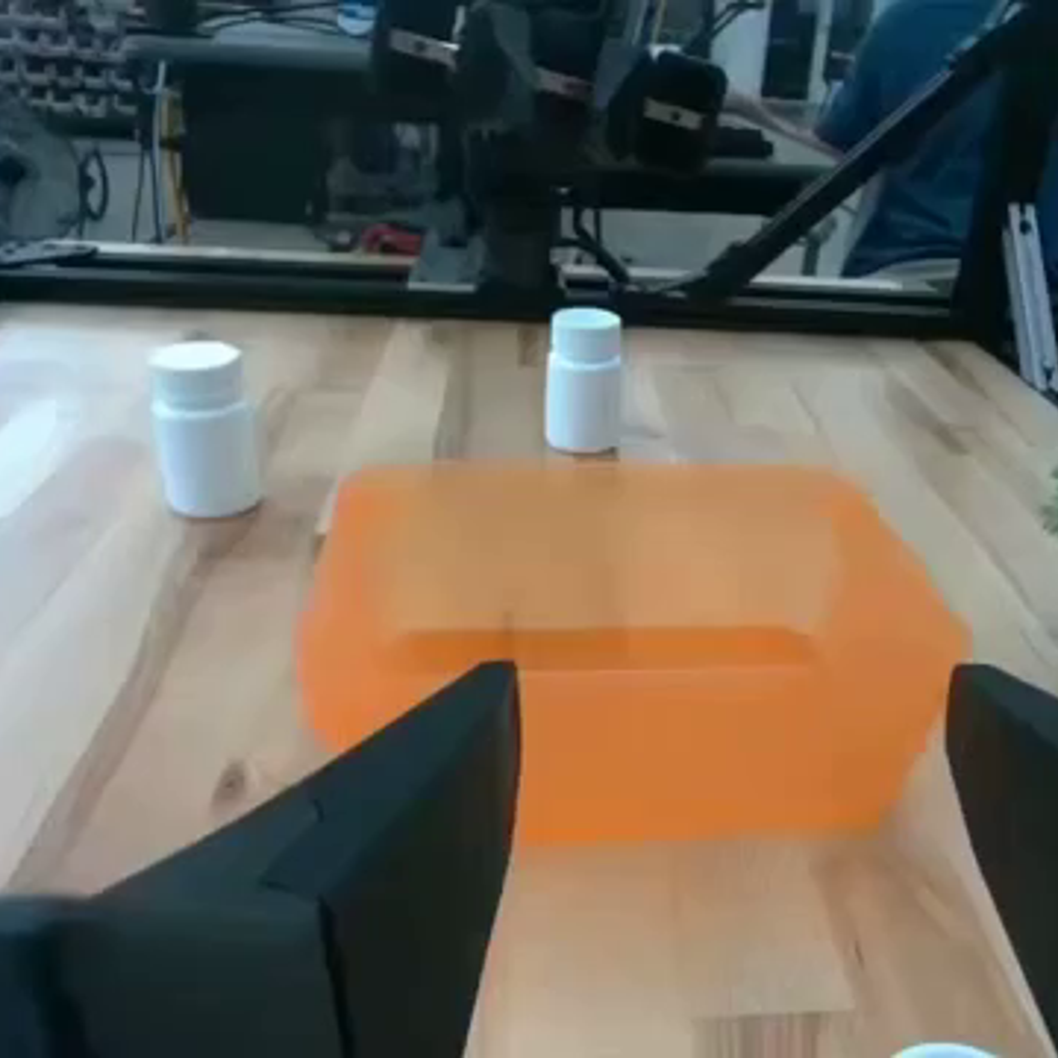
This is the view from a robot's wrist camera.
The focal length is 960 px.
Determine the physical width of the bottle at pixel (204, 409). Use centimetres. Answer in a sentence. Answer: From the image, the width of the bottle at pixel (204, 409) is estimated at 4.1 cm.
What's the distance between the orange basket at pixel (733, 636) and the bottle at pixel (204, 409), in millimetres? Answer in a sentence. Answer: In the real scene, the orange basket at pixel (733, 636) and the bottle at pixel (204, 409) are separated by 247 mm, point to point.
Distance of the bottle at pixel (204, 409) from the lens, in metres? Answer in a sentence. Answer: From the lens, the bottle at pixel (204, 409) is about 0.411 m away.
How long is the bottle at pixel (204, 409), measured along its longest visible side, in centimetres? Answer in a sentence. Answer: Measured end to end, the bottle at pixel (204, 409) is approximately 7.7 cm.
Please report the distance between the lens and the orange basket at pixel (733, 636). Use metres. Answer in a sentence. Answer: The orange basket at pixel (733, 636) lies at roughly 0.376 m from the camera.
